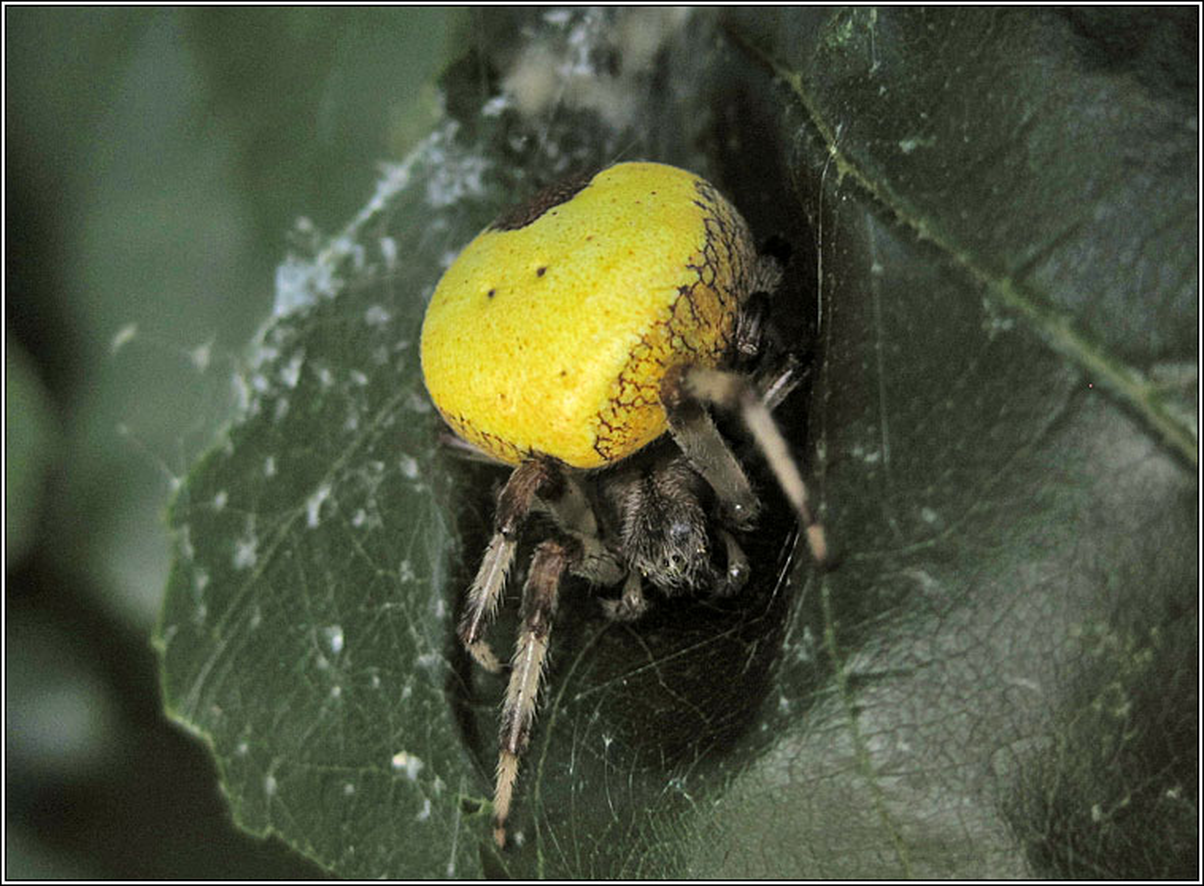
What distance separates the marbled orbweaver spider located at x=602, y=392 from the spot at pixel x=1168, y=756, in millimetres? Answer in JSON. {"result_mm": 17}
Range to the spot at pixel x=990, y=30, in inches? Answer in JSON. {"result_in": 1.5}
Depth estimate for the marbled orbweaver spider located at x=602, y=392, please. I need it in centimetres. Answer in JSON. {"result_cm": 4.2}
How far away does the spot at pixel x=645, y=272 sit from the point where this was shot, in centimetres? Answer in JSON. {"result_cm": 4.2}
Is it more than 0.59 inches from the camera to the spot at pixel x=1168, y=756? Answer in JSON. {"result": true}
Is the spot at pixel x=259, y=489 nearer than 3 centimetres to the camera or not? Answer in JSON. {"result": false}
